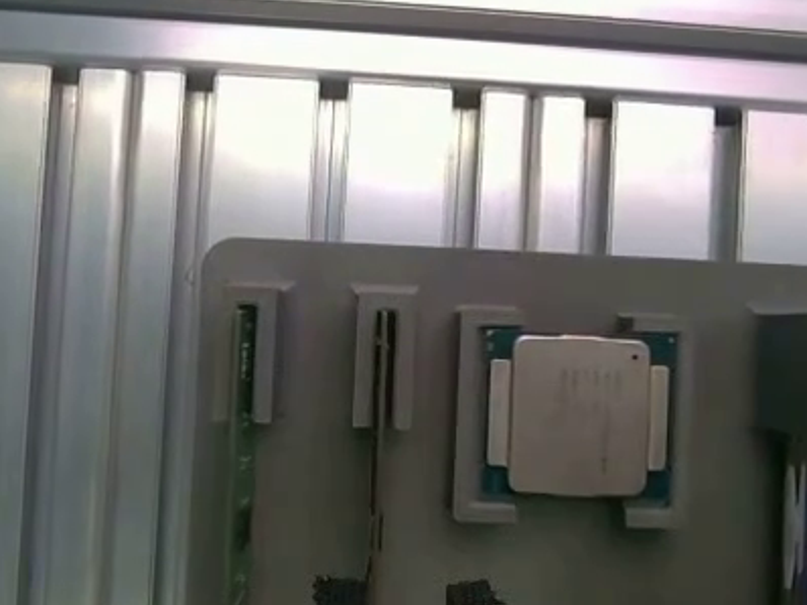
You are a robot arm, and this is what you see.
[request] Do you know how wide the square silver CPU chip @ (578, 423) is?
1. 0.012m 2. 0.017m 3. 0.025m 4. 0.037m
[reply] 4
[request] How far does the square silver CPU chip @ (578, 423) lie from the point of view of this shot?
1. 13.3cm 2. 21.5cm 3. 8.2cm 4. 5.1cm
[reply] 2
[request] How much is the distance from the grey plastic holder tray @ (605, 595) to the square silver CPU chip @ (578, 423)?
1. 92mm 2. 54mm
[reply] 2
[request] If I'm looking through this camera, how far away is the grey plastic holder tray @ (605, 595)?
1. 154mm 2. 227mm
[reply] 2
